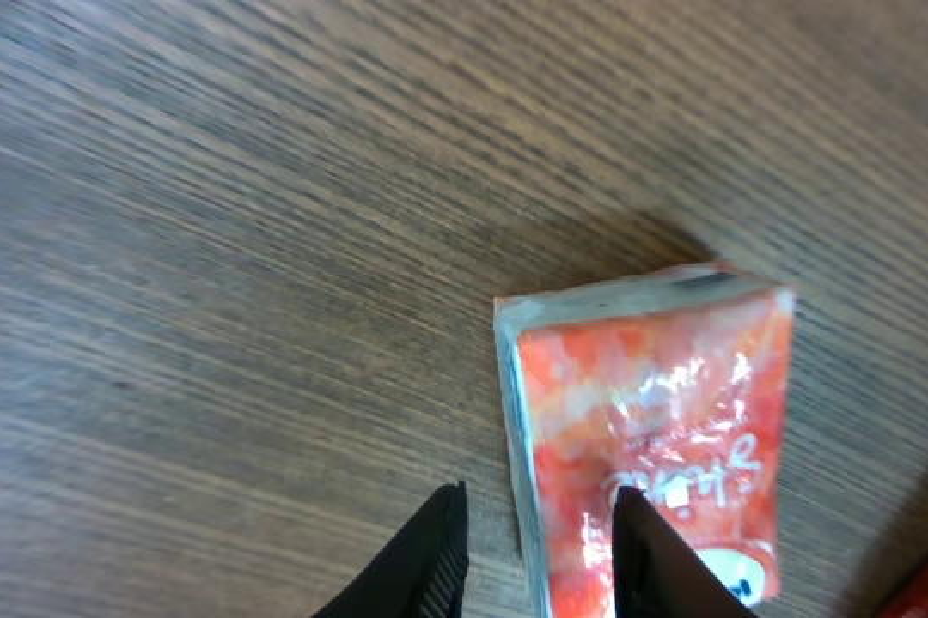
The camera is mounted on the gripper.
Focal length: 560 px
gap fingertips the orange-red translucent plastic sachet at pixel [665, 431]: 1 in
